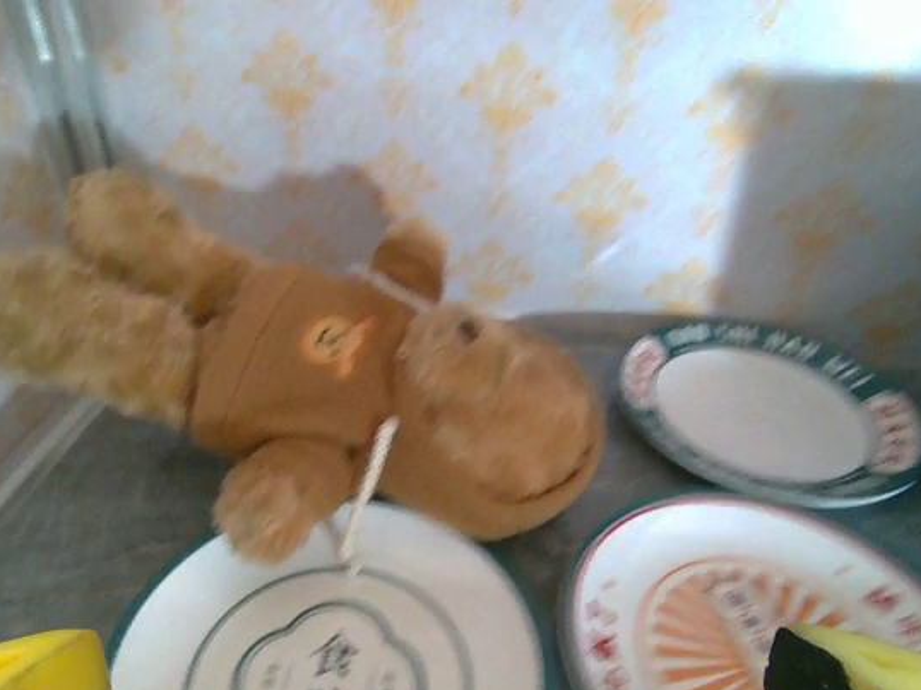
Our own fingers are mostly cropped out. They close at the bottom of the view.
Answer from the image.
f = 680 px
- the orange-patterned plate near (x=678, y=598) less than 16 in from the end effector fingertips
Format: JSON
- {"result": true}
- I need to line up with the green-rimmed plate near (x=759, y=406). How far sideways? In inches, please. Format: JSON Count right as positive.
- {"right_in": 8.1}
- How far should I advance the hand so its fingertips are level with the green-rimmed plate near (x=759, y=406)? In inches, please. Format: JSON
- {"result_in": 12.6}
